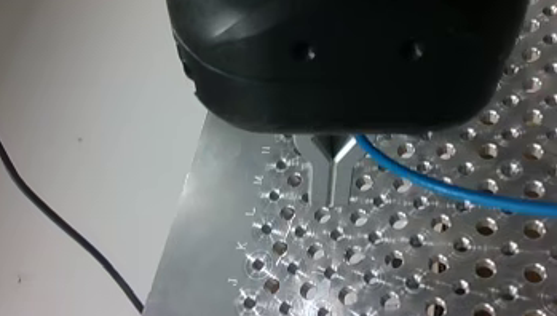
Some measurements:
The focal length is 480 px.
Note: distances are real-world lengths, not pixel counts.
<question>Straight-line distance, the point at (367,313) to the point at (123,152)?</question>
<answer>About 48.3 in.</answer>
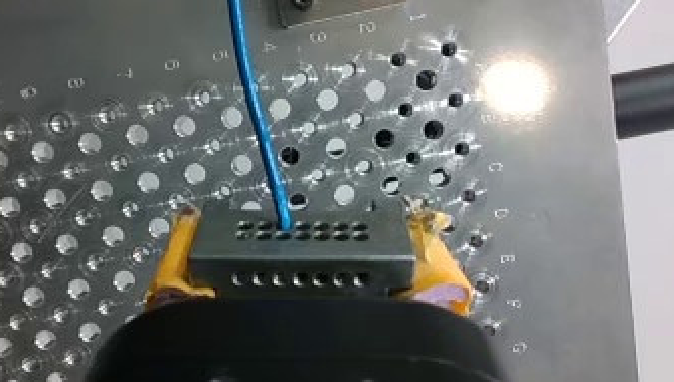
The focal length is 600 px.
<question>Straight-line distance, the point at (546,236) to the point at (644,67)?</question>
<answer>About 3.8 in.</answer>
